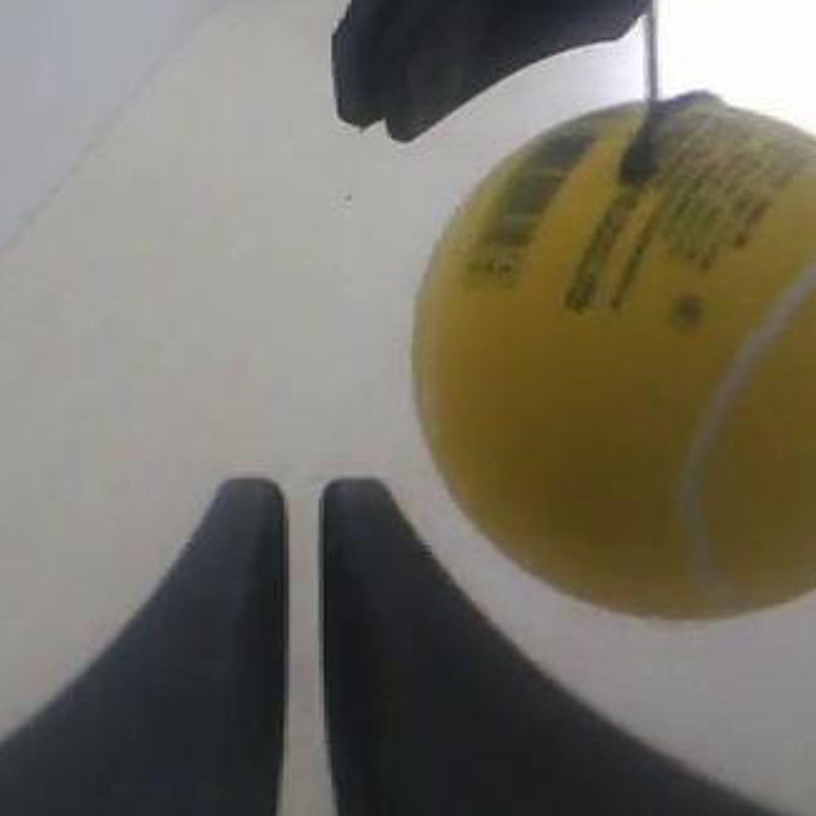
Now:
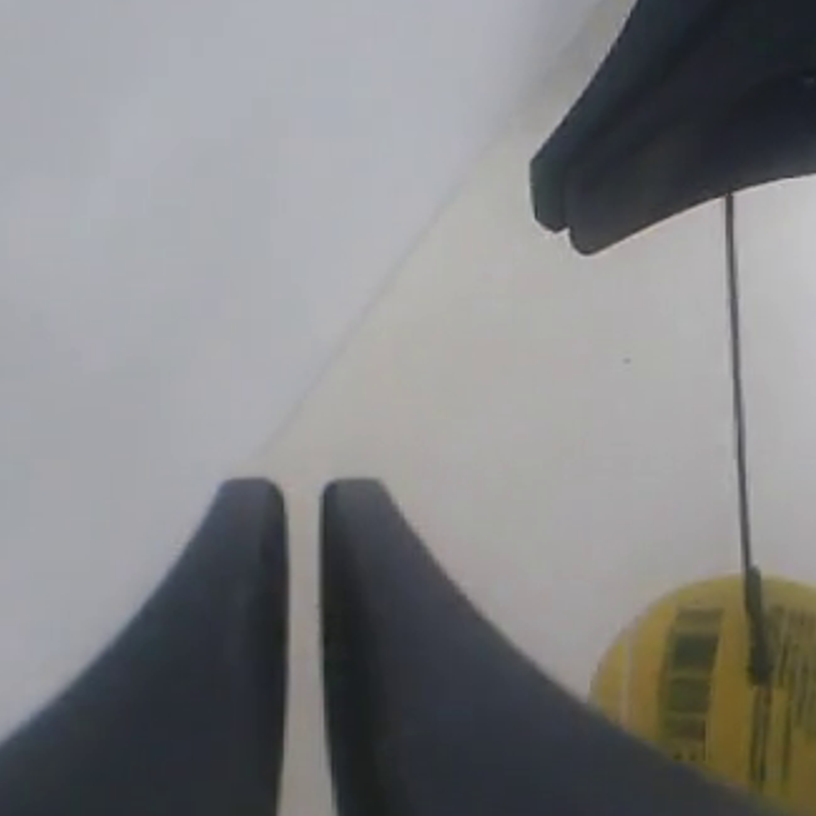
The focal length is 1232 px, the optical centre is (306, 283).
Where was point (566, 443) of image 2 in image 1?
[287, 278]
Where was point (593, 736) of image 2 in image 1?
on the gripper
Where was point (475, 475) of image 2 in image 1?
[189, 319]
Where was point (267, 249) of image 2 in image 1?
out of view
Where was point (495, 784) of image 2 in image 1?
on the gripper
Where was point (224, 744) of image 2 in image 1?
on the gripper
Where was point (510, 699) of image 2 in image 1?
on the gripper
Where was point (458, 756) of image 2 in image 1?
on the gripper
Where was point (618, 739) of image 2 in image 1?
on the gripper
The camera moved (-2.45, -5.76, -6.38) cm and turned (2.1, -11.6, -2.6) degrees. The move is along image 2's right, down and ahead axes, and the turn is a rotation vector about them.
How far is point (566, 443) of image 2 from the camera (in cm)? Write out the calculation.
In image 1: (287, 278)
Lens distortion: small
Corrected for the turn = (287, 278) rotated by (-2.1, 11.6, 2.6) degrees = (538, 328)
Disparity in y = 328 - 443 = -115 px
Pixels from centre = 328 - 283 = 45 px
Depth = (focal length * move down - pixels from centre * move ahead) / disparity = (1232 * (-5.76) - 45 * (-6.38)) / (-115) = (-7096.32 - (-287.1)) / (-115) = -6809.22 / (-115) = 59.2 cm
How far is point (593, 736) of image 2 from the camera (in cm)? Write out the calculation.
In image 1: it moves with the camera, so can't triangulate
Depth by eye ≈ 7.2 cm
